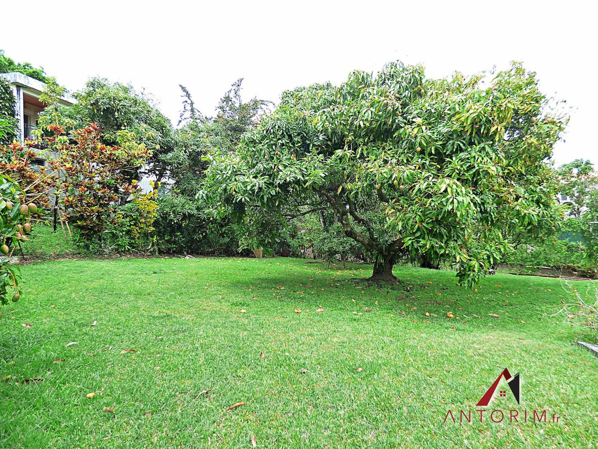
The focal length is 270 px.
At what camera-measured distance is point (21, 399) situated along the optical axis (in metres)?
1.67

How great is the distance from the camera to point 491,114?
138 inches

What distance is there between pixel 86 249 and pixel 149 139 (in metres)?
4.20

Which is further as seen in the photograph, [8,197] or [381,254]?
[381,254]

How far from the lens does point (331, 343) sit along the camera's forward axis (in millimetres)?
2850

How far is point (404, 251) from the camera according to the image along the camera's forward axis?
6.34m

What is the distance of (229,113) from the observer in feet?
50.6

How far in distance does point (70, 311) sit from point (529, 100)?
6.53 meters

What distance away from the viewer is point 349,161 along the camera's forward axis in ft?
13.9

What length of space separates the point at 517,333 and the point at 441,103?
127 inches

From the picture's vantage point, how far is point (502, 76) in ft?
13.7

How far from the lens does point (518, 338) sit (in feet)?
10.8

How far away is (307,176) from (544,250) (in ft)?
32.8

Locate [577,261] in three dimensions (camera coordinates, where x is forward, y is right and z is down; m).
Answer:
(8.91, 9.09, 1.19)

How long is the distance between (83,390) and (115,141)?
364 inches

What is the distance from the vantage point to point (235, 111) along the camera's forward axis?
1533 centimetres

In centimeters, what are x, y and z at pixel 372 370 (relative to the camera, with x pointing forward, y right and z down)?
(229, 62, 122)

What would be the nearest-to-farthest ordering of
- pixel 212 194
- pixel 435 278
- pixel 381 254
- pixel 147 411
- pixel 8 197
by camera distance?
1. pixel 8 197
2. pixel 147 411
3. pixel 212 194
4. pixel 381 254
5. pixel 435 278

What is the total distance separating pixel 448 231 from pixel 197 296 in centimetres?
386

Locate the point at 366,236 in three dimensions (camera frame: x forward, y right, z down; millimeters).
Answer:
(6148, 1516, 263)

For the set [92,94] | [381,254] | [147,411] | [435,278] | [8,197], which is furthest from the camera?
[92,94]

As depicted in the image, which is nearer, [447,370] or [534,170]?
[447,370]

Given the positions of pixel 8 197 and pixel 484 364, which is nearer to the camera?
pixel 8 197
